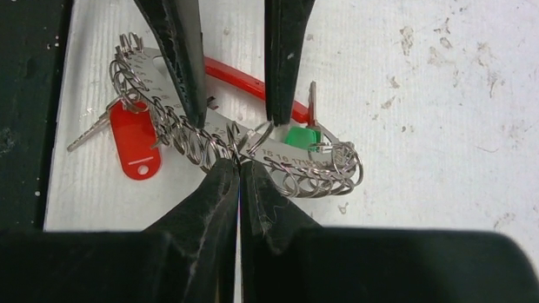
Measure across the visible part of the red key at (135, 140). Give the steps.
Actual size ≈ 4.1 cm
Opposite edges: (128, 110), (145, 179)
Size in pixels = √((145 − 128)² + (179 − 110)²) = 71 px
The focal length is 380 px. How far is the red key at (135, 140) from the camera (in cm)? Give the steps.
Depth = focal length × actual size ÷ size in pixels = 380 × 4.1 ÷ 71 = 21.9 cm
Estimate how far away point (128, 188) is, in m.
0.220
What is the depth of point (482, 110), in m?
0.276
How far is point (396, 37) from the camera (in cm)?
27.0
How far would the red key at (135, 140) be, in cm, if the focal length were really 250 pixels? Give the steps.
Depth = focal length × actual size ÷ size in pixels = 250 × 4.1 ÷ 71 = 14.4 cm
